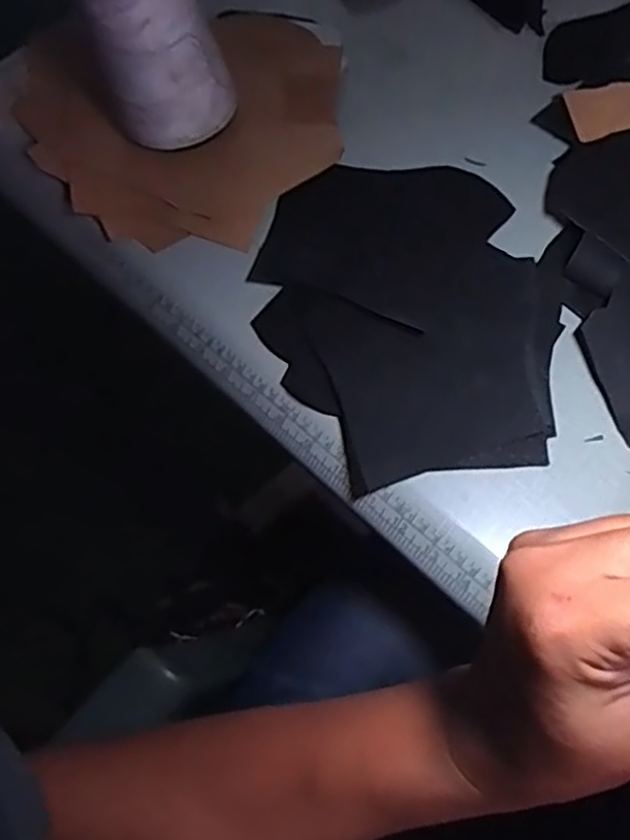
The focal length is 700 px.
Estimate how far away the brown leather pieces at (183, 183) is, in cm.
50.3
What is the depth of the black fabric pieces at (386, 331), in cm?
45.6
